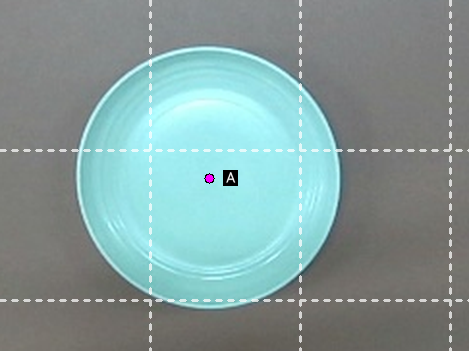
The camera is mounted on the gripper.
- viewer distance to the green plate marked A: 58.0 cm
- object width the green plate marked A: 19.8 cm
